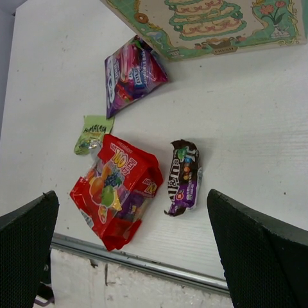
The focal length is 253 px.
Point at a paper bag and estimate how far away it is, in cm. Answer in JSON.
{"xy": [214, 19], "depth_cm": 30.9}
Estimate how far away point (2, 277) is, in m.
0.088
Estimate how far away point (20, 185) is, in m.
0.699
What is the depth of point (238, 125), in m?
0.359
